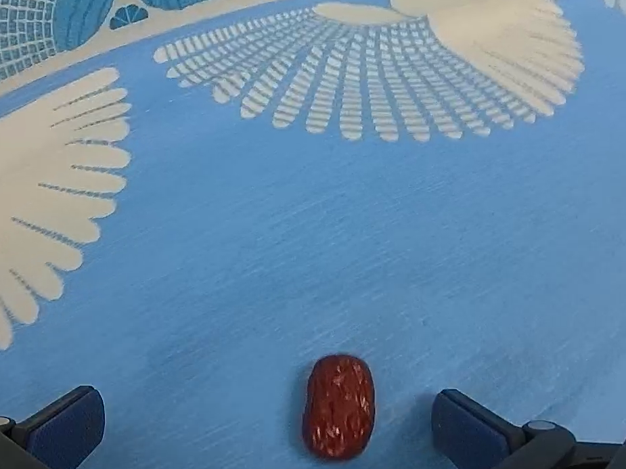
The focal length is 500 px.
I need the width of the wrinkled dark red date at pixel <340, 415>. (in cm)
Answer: about 2.0 cm
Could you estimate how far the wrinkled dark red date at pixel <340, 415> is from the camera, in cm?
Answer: about 13.7 cm
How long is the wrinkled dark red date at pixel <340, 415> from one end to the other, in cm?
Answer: about 3.1 cm
